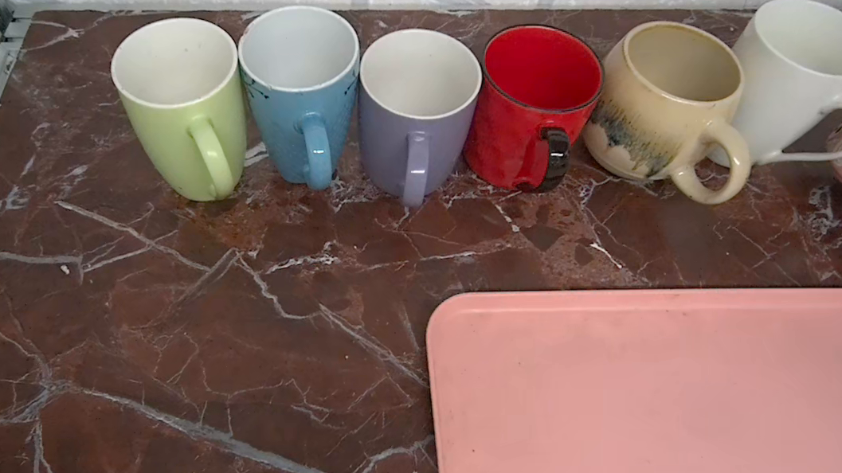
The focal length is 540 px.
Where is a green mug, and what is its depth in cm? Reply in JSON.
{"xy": [175, 60], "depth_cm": 38.7}
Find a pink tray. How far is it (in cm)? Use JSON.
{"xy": [802, 442], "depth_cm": 33.9}
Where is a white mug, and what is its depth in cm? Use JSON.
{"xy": [791, 70], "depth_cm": 36.9}
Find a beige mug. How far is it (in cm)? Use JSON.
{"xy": [669, 99], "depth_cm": 36.6}
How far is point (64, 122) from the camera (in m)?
0.467
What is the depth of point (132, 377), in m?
0.356
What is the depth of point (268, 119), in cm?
36.7
